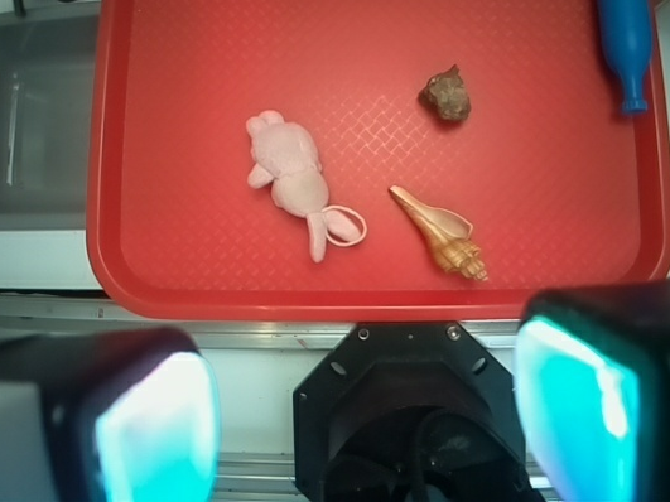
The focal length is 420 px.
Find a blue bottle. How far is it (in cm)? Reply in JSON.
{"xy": [622, 29], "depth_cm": 28.2}
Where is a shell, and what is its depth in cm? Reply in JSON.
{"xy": [442, 233], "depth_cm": 27.2}
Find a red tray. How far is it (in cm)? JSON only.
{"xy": [215, 11], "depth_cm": 29.9}
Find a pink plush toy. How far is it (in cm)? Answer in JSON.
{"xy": [292, 175], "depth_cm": 25.9}
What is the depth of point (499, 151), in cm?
29.5
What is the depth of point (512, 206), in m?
0.293
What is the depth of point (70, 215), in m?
0.288
